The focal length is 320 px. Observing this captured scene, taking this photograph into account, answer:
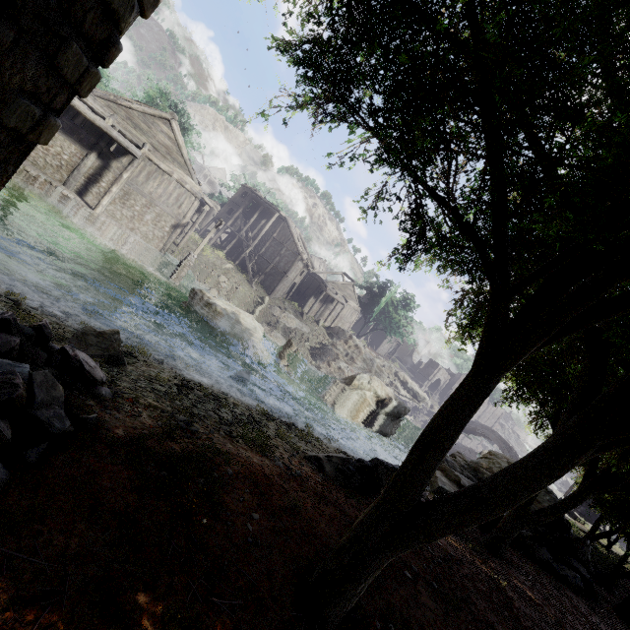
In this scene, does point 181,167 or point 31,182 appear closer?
point 31,182

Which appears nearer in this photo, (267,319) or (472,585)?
(472,585)

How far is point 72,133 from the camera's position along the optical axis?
20.5 metres

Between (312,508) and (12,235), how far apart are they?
15.7 m

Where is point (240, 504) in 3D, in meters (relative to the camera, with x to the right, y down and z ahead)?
(-1.05, 2.66, 4.43)

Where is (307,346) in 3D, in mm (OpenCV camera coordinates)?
(-835, 3618, 35625)

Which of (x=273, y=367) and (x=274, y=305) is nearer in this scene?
(x=273, y=367)

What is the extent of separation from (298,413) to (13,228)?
14.8 meters

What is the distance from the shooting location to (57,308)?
885 centimetres

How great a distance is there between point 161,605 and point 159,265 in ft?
78.6

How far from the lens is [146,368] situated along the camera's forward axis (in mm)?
8164

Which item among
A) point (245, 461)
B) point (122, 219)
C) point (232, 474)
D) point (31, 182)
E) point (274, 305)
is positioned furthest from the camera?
point (274, 305)

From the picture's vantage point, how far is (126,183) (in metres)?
22.9

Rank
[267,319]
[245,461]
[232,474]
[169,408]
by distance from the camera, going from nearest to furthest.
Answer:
1. [232,474]
2. [245,461]
3. [169,408]
4. [267,319]

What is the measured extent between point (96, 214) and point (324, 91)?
856 inches

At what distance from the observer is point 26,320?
6738 millimetres

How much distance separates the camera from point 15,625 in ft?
6.72

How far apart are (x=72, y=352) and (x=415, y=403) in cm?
5113

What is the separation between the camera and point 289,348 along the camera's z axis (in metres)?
24.5

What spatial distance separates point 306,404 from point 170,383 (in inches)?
472

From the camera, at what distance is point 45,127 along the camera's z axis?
375cm

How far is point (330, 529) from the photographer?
5195 millimetres

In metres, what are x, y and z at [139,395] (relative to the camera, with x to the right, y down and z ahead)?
(-3.48, 1.59, 6.24)
